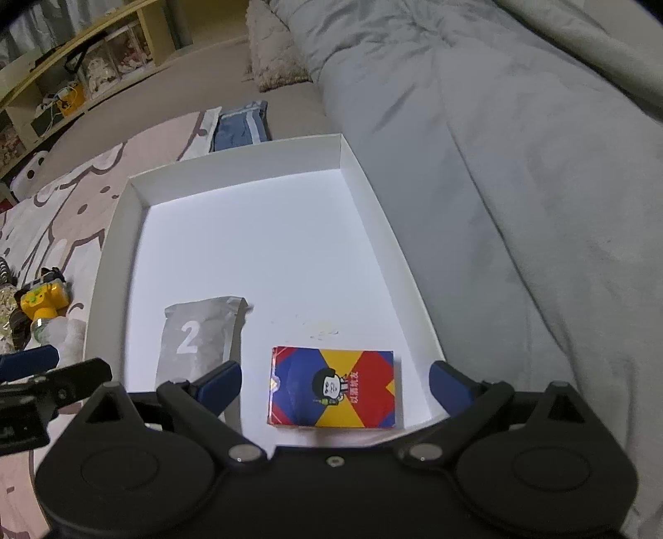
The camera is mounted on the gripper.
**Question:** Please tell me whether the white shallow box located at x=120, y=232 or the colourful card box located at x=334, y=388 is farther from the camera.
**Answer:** the white shallow box

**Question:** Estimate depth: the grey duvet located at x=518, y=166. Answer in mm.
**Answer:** 160 millimeters

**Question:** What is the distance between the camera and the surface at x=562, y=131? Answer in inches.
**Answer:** 5.7 inches

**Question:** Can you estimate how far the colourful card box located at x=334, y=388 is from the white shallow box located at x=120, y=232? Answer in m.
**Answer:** 0.272 meters

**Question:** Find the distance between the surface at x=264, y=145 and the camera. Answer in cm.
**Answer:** 31.4 centimeters

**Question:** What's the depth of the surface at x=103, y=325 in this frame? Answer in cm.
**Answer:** 21.3 centimeters

